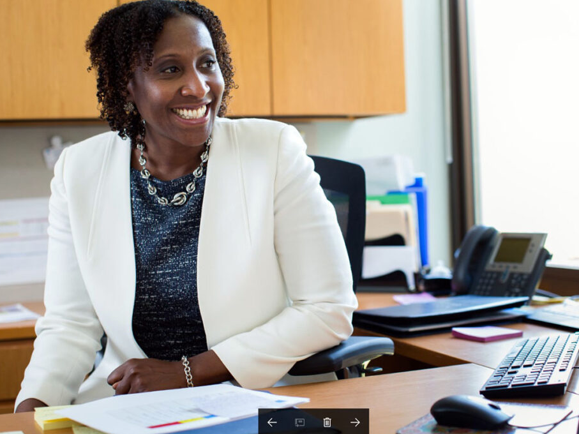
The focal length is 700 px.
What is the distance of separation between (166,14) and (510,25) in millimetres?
1643

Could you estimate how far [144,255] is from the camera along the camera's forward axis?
4.84ft

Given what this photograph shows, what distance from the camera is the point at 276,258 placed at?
1.44 m

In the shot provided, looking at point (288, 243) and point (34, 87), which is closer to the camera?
point (288, 243)

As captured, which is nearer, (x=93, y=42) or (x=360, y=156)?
(x=93, y=42)

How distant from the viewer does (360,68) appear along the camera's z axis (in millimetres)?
2500

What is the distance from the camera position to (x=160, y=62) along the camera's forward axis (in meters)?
1.47

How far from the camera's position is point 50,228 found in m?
1.55

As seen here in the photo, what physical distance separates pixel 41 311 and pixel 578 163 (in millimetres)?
1848

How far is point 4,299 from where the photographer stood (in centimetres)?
250

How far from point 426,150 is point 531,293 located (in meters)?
1.18

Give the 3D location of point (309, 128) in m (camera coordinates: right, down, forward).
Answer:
(0.08, -0.36, 2.83)

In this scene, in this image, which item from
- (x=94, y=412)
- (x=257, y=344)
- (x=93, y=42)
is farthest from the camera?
(x=93, y=42)

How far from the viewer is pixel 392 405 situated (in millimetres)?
1025

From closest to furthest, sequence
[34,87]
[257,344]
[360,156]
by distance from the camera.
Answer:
[257,344] < [34,87] < [360,156]

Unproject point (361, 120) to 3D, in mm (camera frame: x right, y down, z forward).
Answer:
(299, -401, 2888)

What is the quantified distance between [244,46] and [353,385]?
1515mm

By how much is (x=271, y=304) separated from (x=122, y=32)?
67cm

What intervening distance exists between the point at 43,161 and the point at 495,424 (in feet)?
6.86

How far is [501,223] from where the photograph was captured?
2734mm

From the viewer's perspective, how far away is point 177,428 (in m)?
0.87

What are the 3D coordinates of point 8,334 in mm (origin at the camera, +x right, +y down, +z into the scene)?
(-817, 342, 2034)

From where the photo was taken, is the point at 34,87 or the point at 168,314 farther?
the point at 34,87
